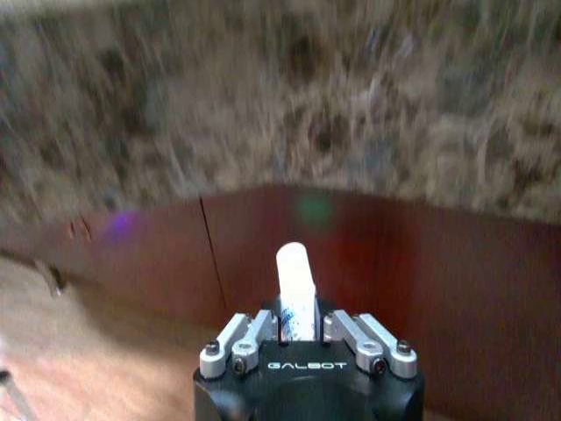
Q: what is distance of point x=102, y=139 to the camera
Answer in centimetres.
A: 33.9 centimetres
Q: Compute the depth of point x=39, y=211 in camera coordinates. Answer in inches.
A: 14.8 inches
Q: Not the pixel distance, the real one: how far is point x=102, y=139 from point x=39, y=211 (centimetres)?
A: 13.3 centimetres
